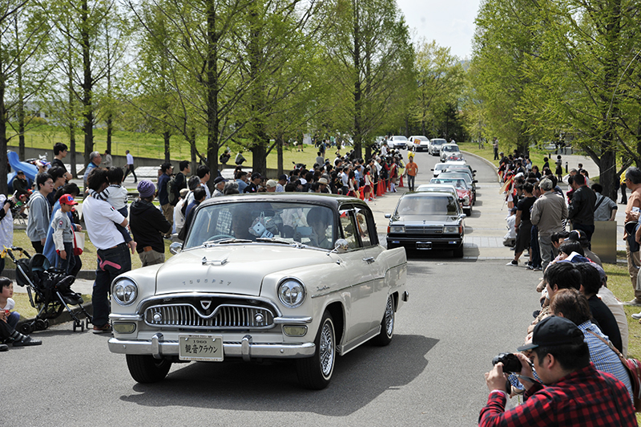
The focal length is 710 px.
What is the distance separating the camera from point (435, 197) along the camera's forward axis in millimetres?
19969

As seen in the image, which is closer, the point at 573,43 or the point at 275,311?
the point at 275,311

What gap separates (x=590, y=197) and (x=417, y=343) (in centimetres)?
713

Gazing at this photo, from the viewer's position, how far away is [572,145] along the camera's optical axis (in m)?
19.6

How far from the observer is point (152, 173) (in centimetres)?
4994

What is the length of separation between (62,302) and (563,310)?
7.32 m

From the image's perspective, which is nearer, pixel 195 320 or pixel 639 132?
pixel 195 320

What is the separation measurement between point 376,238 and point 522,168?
23.7 m

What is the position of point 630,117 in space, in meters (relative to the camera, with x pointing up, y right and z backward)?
(2.26, 7.34, -16.83)

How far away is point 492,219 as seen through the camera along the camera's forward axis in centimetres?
2809

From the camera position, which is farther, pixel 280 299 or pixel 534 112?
pixel 534 112

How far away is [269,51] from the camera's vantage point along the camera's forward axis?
18594mm

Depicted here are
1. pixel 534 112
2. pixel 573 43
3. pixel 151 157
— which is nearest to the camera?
pixel 573 43

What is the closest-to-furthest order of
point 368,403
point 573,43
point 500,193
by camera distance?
point 368,403
point 573,43
point 500,193

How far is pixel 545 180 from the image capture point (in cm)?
1448

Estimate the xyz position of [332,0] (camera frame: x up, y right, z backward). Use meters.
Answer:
(8.63, 0.47, -28.89)

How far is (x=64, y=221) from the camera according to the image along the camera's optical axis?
10.1 metres

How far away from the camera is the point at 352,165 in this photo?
33.3 m

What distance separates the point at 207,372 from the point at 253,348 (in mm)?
1435

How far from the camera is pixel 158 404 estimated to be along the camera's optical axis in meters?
6.06

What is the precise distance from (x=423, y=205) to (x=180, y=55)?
25.0ft

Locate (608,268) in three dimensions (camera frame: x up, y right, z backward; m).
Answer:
(-1.20, 6.28, -15.53)

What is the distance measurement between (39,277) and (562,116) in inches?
490
